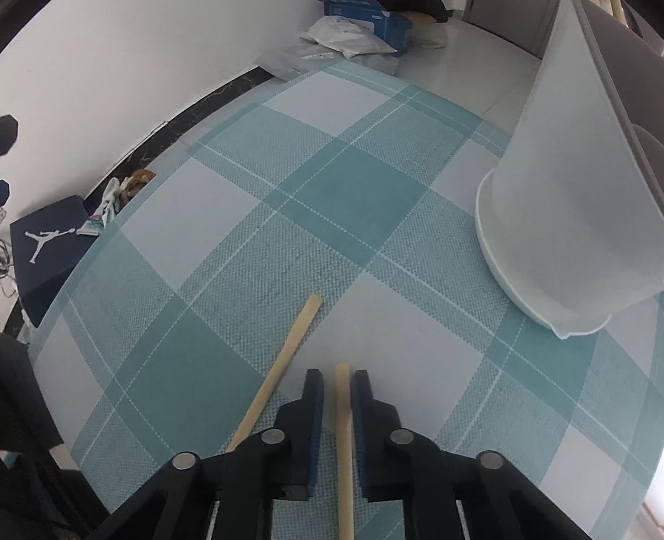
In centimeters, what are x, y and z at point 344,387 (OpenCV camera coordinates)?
(0.6, 5.1, 12.1)

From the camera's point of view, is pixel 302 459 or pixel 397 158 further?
pixel 397 158

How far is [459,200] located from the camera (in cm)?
16.5

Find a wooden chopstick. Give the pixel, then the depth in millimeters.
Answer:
(343, 449), 109 millimeters

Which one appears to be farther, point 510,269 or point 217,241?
point 217,241

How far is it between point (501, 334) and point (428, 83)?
3.674 feet

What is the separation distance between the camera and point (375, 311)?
138mm

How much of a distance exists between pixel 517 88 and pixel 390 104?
1.324 m

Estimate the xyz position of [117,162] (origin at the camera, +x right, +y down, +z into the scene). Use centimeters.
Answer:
(-66.4, -35.7, 68.3)

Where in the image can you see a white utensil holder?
(563, 197)

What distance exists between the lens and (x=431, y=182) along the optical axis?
171mm

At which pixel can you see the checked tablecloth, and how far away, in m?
[354,183], 0.171 m

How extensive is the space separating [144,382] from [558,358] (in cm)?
22.9

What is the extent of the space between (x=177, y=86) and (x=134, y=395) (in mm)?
937

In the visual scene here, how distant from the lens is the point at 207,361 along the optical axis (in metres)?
0.129

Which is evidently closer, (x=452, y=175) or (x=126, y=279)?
(x=126, y=279)

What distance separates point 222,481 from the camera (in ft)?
0.189

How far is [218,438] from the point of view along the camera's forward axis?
0.112m

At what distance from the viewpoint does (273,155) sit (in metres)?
0.183

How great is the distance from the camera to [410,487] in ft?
0.184
